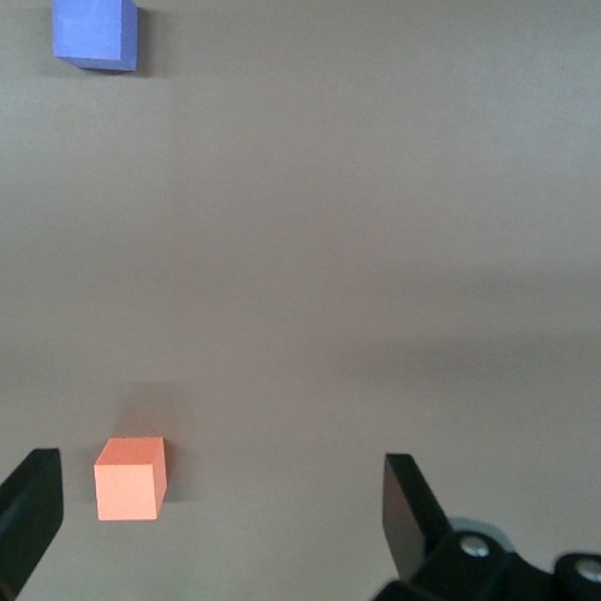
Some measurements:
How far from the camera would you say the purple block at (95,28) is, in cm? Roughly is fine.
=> 47 cm
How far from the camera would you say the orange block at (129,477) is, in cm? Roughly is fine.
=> 55 cm
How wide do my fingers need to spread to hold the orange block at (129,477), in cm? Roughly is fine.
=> 8 cm
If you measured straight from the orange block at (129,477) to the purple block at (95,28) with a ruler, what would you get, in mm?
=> 428 mm
